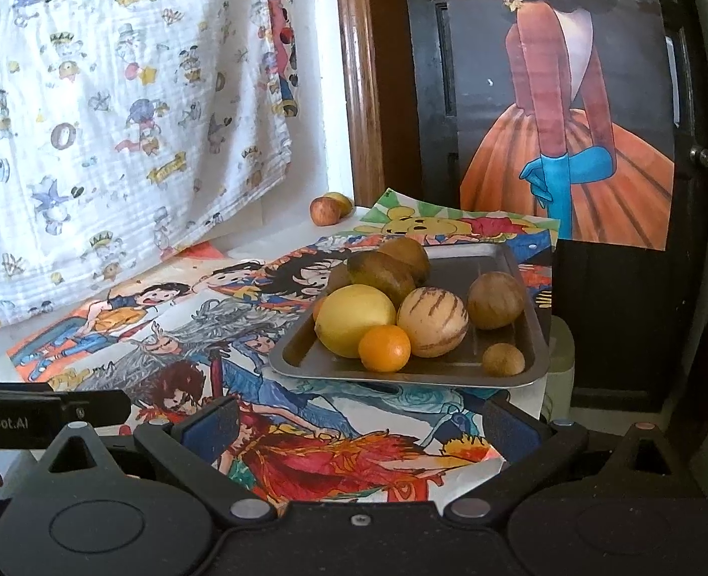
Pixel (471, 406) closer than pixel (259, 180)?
Yes

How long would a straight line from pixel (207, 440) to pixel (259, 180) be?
Approx. 60 centimeters

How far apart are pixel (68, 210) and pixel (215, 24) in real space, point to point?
Approx. 37 centimeters

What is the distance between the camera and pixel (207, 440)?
Approx. 10 centimeters

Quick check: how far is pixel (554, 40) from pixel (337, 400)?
Approx. 96 centimeters

